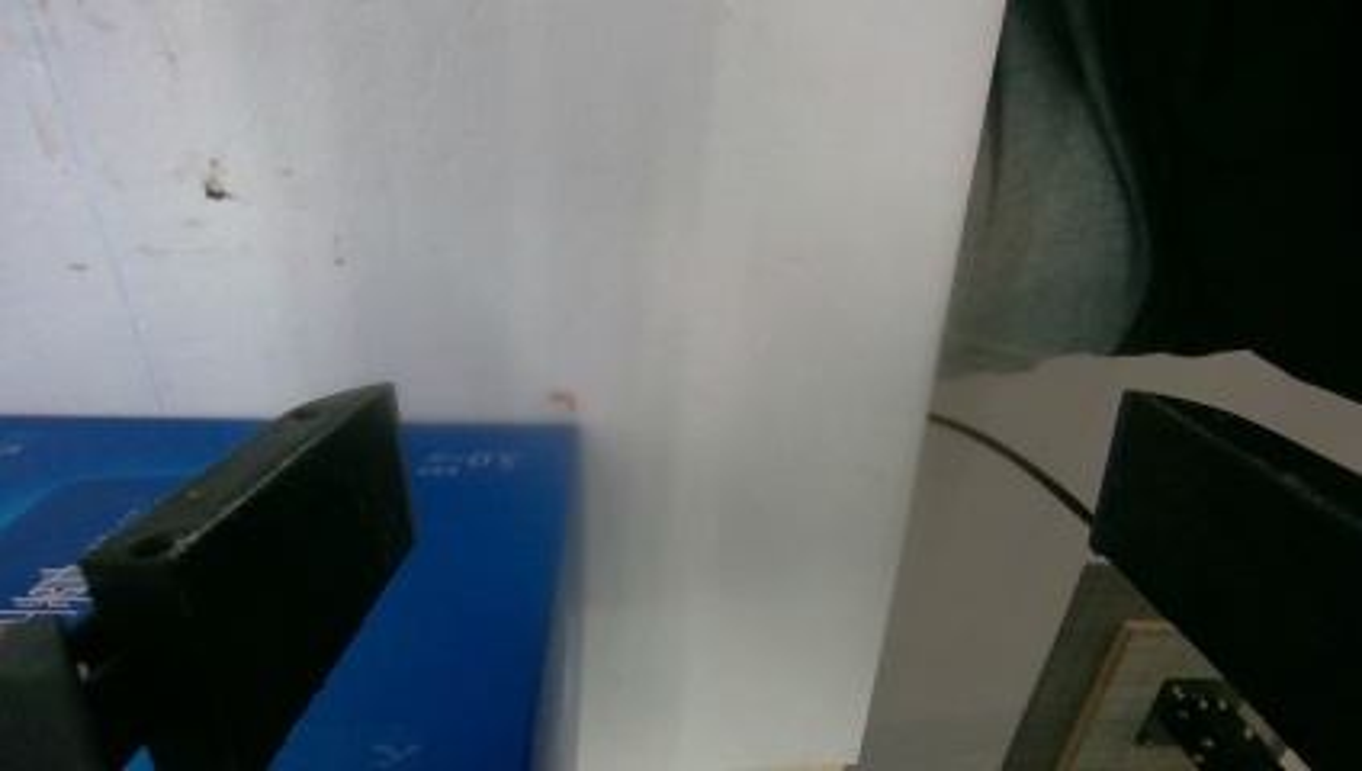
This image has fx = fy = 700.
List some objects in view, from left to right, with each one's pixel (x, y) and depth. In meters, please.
- blue box: [444, 669]; 0.165 m
- wooden board: [1141, 656]; 1.185 m

